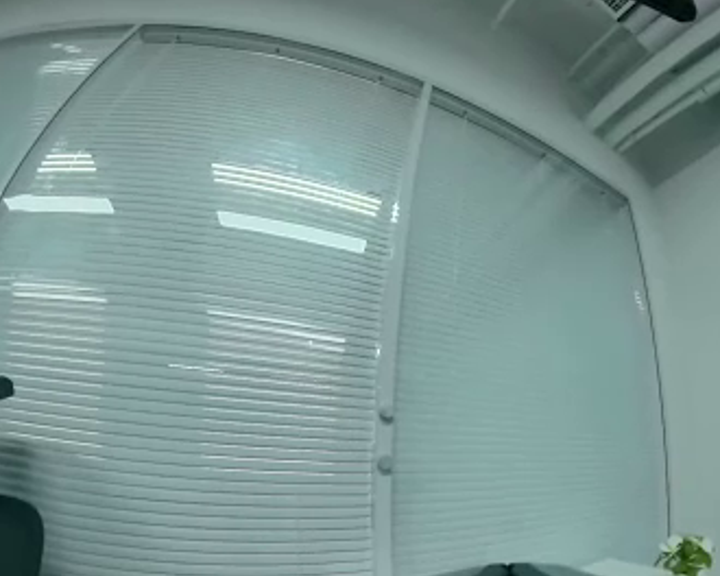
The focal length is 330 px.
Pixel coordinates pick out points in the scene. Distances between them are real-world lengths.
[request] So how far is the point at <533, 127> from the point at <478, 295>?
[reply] 86.1 cm
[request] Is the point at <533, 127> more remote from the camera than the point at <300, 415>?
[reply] yes
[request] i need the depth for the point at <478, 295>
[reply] 84.9 cm
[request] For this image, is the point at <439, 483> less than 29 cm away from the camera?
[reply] no
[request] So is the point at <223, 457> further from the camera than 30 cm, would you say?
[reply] yes
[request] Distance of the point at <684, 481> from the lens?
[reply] 64.4 cm
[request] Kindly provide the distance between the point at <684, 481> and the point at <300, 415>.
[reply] 132.0 cm
